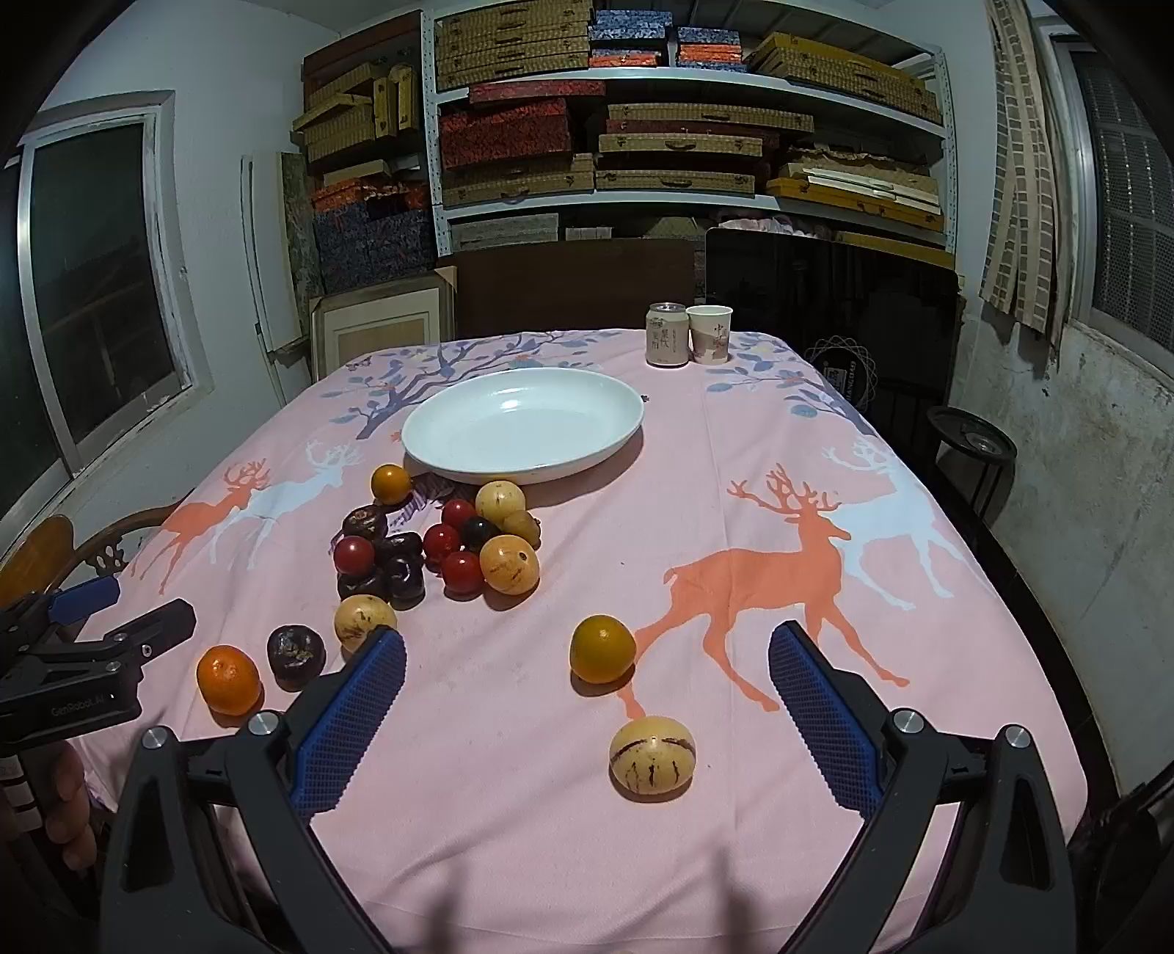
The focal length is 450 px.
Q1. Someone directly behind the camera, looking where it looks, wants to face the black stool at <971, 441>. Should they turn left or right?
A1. right

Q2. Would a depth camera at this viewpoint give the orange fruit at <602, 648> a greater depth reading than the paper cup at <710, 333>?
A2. no

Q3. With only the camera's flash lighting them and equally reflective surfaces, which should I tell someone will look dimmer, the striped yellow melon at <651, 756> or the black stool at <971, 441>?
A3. the black stool

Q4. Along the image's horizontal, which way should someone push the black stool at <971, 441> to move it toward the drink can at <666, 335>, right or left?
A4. left

